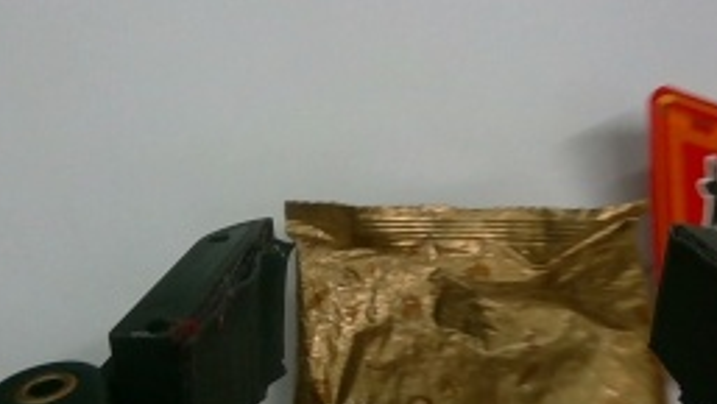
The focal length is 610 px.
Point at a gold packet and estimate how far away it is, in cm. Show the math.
Location: (478, 397)
Edge pixels: (299, 388), (659, 388)
Apparent size = 659 − 299 = 360 px
Real size ≈ 8.1 cm
Depth = focal length × real size / apparent size = 610 × 8.1 / 360 = 13.7 cm
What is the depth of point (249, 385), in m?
0.084
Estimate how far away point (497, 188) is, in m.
0.189
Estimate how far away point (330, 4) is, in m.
0.224
